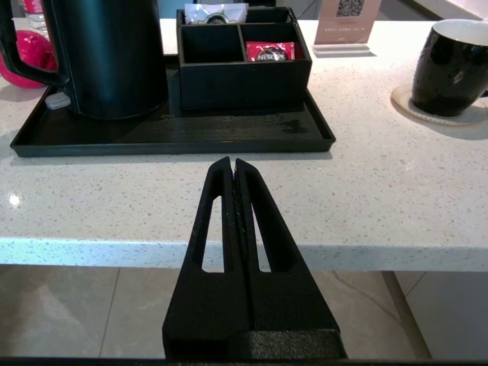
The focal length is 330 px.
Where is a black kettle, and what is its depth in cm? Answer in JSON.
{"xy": [107, 56], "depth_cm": 36.2}
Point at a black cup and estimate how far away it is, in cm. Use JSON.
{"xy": [457, 66], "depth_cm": 38.1}
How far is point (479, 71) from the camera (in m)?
0.376
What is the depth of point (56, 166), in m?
0.360
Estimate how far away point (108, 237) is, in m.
0.291
